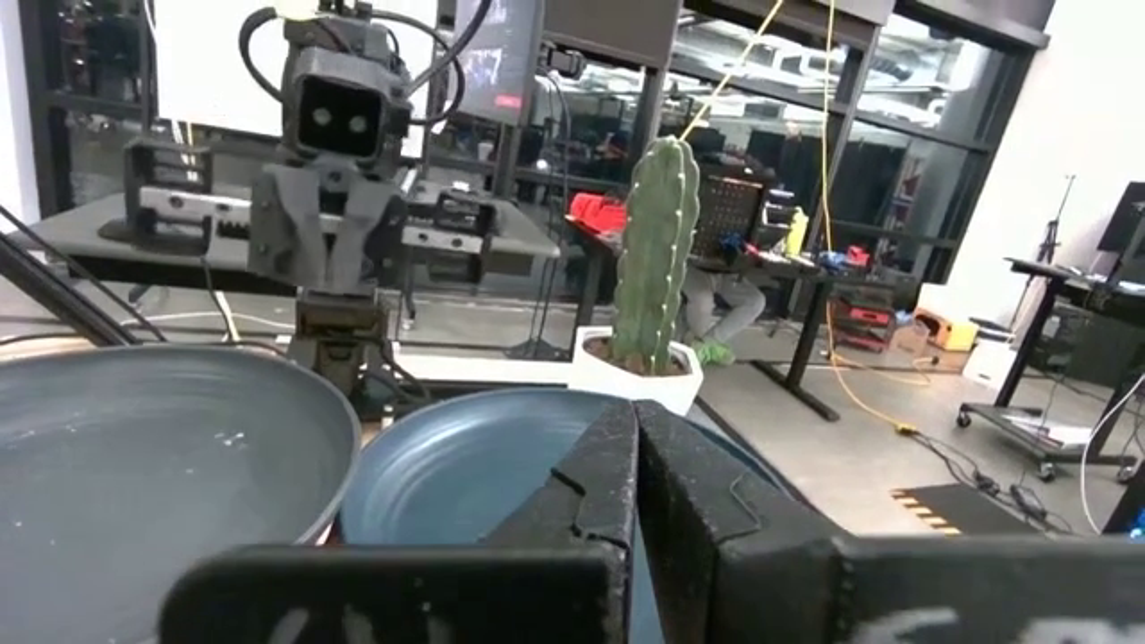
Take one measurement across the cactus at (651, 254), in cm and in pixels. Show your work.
Actual span ≈ 6.0 cm
Edge pixels: (623, 249), (685, 260)
Apparent span = √((685 - 623)² + (260 - 249)²) = 63 px
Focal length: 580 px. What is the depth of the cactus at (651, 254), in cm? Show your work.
Distance = focal length · actual span / apparent span = 580 · 6.0 / 63 = 55.2 cm
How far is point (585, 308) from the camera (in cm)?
274.3
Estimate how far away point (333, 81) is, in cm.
30.2
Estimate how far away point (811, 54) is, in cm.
380.3
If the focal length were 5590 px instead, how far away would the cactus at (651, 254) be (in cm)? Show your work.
Distance = focal length · actual span / apparent span = 5590 · 6.0 / 63 = 532.4 cm
